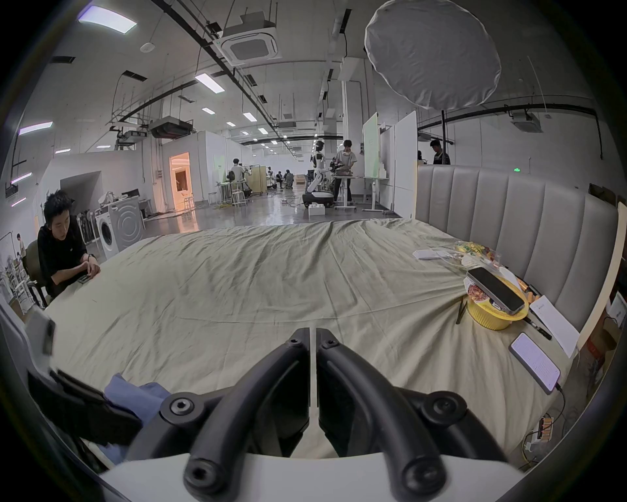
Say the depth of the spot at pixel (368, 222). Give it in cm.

100.4 centimetres

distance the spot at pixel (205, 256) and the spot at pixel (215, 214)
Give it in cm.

469.5 centimetres

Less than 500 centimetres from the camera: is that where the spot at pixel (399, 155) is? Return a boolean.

True

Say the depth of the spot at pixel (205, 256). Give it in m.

0.651 metres

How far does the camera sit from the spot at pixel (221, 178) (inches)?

251.1 inches

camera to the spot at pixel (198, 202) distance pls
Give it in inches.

237.6 inches

